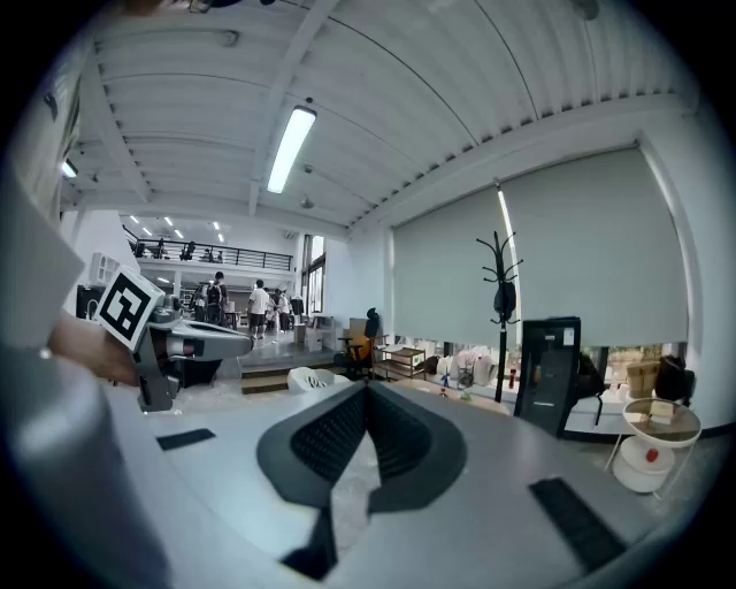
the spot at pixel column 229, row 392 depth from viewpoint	5.7 feet
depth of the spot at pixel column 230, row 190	6.5 feet
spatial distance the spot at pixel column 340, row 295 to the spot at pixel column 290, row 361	5.8 feet
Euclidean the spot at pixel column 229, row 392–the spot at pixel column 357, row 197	11.4 feet
